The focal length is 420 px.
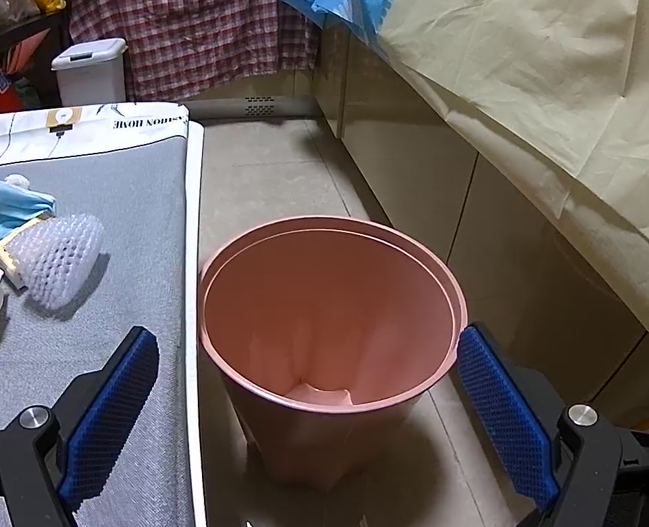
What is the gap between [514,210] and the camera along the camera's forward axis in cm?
41.4

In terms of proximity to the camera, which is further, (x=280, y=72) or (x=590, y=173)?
(x=280, y=72)

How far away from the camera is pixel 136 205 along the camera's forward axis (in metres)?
0.394

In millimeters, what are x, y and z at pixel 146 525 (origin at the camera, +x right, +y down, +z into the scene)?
(-90, 140, 174)

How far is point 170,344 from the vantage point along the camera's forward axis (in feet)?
0.864

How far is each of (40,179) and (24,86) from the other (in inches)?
30.42

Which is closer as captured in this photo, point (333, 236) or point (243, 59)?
point (333, 236)

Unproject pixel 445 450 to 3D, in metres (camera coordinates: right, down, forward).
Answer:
(0.174, 0.272, 0.544)

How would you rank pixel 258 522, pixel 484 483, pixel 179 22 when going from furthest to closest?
pixel 179 22 → pixel 484 483 → pixel 258 522

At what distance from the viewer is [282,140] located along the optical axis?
1.297 m

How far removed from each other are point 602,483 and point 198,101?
145.8cm

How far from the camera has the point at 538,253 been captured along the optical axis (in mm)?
383

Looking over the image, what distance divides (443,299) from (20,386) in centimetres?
38.0

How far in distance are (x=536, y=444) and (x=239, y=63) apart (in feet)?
4.481

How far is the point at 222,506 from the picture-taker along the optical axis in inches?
18.05

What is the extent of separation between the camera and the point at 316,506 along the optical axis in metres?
0.474

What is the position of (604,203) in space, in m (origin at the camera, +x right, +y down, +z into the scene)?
(0.177, -0.033, 0.219)

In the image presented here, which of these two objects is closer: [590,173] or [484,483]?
[590,173]

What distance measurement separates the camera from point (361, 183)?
3.639 feet

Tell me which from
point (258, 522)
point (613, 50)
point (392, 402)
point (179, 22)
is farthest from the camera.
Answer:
point (179, 22)

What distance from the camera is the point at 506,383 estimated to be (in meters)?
0.087

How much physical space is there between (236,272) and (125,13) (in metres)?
1.083

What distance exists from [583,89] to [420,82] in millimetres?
255
